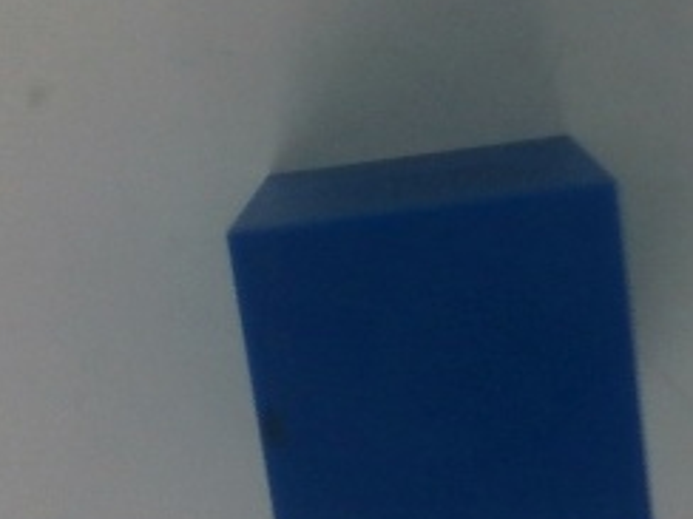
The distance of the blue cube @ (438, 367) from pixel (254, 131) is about six centimetres.
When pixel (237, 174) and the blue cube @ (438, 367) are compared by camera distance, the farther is pixel (237, 174).
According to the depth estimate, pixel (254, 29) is twenty-one centimetres from the camera.
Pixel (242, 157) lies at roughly twenty-one centimetres from the camera.
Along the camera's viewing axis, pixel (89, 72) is twenty-one centimetres out.
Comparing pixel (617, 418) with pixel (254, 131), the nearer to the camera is pixel (617, 418).
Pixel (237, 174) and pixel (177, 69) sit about two centimetres from each other.
